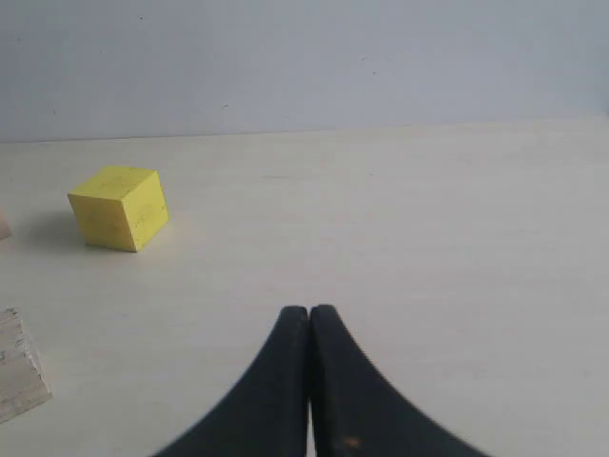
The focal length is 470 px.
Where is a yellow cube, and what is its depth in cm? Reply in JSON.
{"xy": [119, 207], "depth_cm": 43.8}
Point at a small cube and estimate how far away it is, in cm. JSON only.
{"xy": [24, 389], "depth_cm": 31.0}
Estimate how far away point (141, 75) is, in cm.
66.0
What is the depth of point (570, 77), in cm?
64.4
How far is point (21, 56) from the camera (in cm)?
65.0
